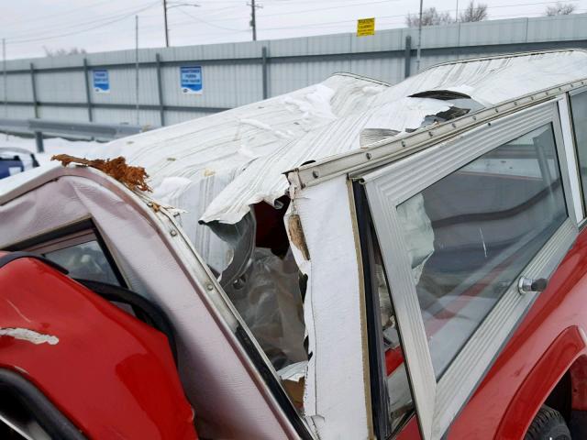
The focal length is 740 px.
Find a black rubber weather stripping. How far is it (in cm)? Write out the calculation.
Location: (137, 306)
Edge pixels: (75, 279), (174, 335)
Apparent size = sqrt((174 - 75)^2 + (335 - 279)^2) = 114 px
True size ≈ 20.0 cm
Distance = focal length * true size / apparent size = 740 * 20.0 / 114 = 129.8 cm
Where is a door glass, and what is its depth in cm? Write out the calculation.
Location: (480, 236)
Edge pixels: (434, 369), (549, 124)
Apparent size = sqrt((549 - 434)^2 + (369 - 124)^2) = 271 px
True size ≈ 57.8 cm
Distance = focal length * true size / apparent size = 740 * 57.8 / 271 = 157.8 cm
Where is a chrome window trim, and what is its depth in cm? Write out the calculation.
Location: (568, 160)
Edge pixels: (560, 96), (577, 224)
Apparent size = sqrt((577 - 560)^2 + (224 - 96)^2) = 129 px
True size ≈ 34.2 cm
Distance = focal length * true size / apparent size = 740 * 34.2 / 129 = 196.2 cm
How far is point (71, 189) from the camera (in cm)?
136.8
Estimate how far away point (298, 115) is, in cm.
232.2
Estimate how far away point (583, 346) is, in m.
1.662
